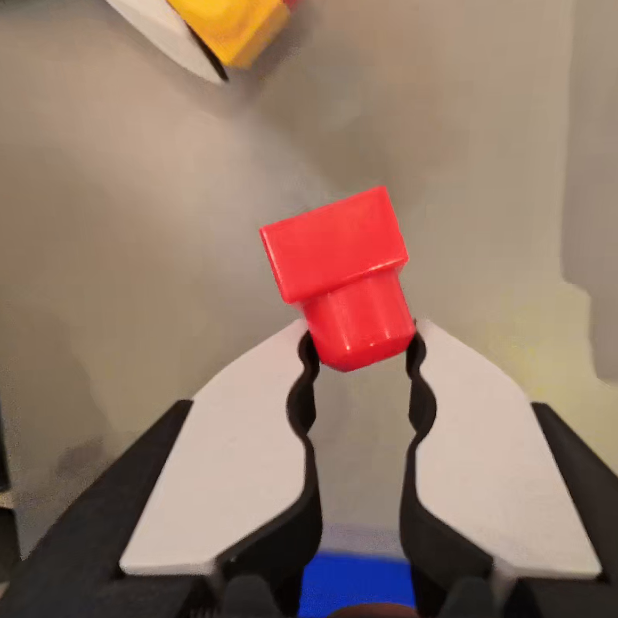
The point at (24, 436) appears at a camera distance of 0.359 meters.
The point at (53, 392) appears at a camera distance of 0.352 meters.
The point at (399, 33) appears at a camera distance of 0.290 meters.
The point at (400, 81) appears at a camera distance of 0.290 meters.
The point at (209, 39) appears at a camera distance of 0.178 meters.
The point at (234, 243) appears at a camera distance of 0.318 meters.
